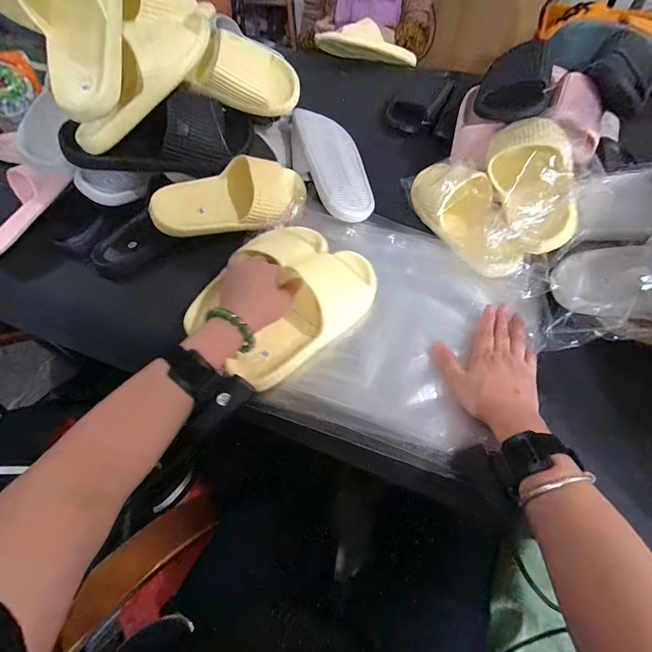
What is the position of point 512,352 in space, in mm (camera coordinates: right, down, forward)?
(230, 32, 418)

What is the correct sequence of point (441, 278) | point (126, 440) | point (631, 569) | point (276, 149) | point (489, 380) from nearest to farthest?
point (631, 569) → point (126, 440) → point (489, 380) → point (441, 278) → point (276, 149)

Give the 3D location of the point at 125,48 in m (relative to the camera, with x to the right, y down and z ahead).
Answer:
(-0.255, -0.352, 0.432)

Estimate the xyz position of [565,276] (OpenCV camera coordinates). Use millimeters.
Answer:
(313, -65, 445)

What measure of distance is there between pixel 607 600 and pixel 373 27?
111.4cm

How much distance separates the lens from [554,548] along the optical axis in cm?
27.0

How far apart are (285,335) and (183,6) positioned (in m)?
0.537

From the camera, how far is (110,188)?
1.793ft

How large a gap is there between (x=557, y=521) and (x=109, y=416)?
1.302 ft

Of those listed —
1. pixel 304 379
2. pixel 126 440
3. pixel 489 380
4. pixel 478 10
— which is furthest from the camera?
pixel 478 10

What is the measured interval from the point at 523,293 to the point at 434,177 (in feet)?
0.803

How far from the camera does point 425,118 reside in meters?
0.709

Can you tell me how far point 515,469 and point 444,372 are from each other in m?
0.129

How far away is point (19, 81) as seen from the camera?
797 mm

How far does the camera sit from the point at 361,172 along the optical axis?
589mm

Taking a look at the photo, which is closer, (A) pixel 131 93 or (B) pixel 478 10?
(A) pixel 131 93

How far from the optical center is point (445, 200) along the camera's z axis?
1.710ft

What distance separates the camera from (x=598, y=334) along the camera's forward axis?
40.6 cm

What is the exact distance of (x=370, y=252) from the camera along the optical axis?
0.535 metres

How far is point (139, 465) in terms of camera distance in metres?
0.331

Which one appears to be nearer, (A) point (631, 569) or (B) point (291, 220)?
(A) point (631, 569)

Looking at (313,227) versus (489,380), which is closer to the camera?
(489,380)

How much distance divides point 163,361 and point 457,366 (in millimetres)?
333
